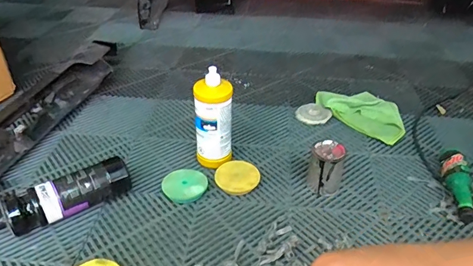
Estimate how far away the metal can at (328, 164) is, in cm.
87.6
